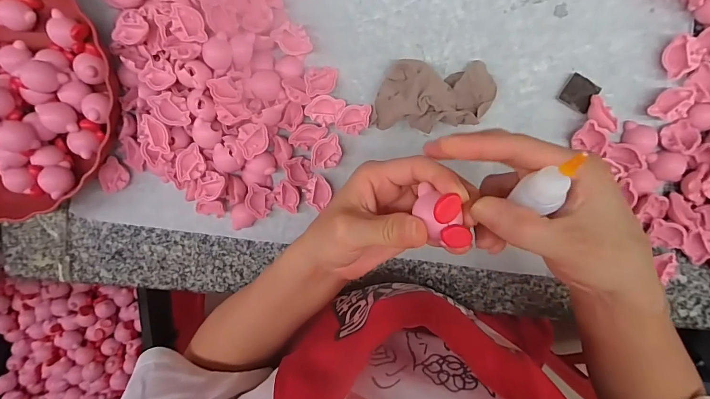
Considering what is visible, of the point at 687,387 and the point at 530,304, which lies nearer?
the point at 687,387

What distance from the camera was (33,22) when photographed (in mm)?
367

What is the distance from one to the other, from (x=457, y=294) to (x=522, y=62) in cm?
23.8

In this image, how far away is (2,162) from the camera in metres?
0.36

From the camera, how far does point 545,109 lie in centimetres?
35.6

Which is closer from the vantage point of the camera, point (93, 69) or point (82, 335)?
point (93, 69)

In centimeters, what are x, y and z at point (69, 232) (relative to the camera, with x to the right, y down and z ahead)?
(-31.8, 3.7, 41.2)

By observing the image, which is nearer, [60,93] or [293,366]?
[293,366]

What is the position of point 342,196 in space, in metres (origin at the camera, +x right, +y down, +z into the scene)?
(-0.008, -0.002, 0.249)

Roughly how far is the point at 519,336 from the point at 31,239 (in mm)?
582

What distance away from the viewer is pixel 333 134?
361 mm

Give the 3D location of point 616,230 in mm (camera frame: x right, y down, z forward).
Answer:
(140, 17, 198)

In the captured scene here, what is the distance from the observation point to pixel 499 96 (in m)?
0.36

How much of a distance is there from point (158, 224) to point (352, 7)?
307 millimetres

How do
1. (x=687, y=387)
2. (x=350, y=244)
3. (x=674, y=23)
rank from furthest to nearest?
(x=674, y=23) → (x=687, y=387) → (x=350, y=244)

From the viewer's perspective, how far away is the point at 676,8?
335 millimetres

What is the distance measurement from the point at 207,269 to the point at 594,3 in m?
0.46

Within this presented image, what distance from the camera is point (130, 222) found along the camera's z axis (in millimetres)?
406

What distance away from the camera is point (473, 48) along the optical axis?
35.3 centimetres

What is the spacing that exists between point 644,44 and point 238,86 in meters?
0.38

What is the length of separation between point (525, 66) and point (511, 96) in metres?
0.03

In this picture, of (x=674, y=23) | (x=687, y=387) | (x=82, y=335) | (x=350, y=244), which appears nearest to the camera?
(x=350, y=244)

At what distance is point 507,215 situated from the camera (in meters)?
0.19
